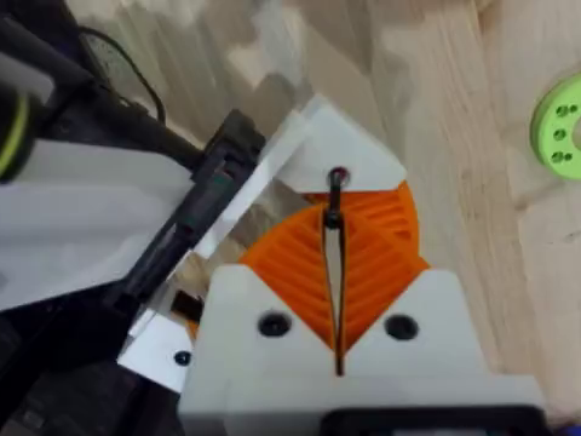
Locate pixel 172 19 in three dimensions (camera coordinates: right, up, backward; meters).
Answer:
(-0.088, 0.148, -0.337)

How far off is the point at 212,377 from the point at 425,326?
0.203 feet

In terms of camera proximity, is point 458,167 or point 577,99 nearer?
point 577,99

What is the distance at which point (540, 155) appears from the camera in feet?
1.132

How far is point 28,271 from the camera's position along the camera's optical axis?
14.6cm

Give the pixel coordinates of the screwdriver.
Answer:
(333, 200)

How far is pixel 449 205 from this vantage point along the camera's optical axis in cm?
38.5

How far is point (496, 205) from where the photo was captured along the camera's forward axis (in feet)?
1.250

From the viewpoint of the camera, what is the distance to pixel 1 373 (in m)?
1.319

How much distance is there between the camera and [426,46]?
32.9 cm

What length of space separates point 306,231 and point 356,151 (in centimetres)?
4.6

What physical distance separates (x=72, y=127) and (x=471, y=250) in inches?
13.53

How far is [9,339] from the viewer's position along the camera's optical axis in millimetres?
1616

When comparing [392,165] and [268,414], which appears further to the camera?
[392,165]

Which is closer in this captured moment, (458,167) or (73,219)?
(73,219)

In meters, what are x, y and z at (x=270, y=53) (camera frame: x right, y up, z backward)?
(-0.015, 0.126, -0.341)

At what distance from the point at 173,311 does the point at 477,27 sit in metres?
0.289

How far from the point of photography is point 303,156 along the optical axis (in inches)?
7.72
